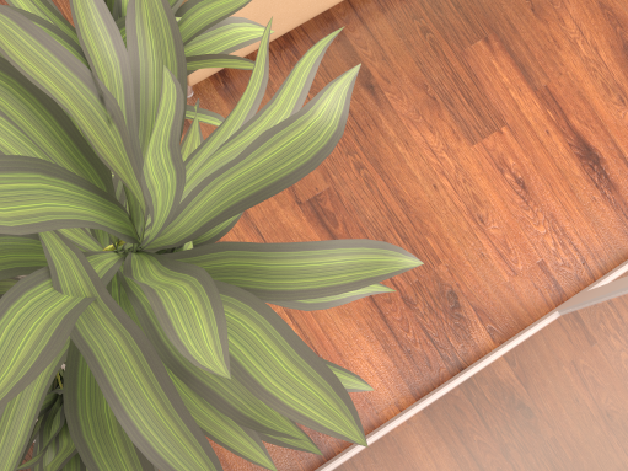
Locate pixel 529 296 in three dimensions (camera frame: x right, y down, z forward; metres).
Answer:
(0.59, 0.17, 2.96)

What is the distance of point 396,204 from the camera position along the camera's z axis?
2963mm

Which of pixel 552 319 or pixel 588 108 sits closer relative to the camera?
pixel 552 319

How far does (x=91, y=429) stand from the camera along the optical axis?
108cm

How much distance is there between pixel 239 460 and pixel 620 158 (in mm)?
1360

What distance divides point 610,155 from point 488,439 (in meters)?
1.62

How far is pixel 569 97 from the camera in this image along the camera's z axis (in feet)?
10.1

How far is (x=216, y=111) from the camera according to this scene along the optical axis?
2.95 meters

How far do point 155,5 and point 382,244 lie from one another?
34 cm

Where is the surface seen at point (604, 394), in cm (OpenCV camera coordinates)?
(39, 21, 143)

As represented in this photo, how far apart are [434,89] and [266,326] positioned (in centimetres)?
215

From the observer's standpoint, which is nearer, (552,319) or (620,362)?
(620,362)

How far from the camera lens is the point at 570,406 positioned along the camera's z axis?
1488 millimetres

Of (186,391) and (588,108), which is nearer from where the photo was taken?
(186,391)

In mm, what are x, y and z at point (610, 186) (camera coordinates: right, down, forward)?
(839, -139, 3041)

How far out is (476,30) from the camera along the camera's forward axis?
3082 millimetres

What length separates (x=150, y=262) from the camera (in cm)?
107

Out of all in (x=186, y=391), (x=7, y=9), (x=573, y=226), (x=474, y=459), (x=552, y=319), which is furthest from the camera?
(x=573, y=226)

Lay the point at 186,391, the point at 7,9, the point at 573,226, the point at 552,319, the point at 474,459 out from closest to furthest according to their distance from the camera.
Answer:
the point at 7,9
the point at 186,391
the point at 474,459
the point at 552,319
the point at 573,226

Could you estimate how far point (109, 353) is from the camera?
105 cm

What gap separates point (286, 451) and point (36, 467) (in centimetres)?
119

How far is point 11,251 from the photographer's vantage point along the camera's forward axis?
1.26 m

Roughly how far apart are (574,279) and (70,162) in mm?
2129
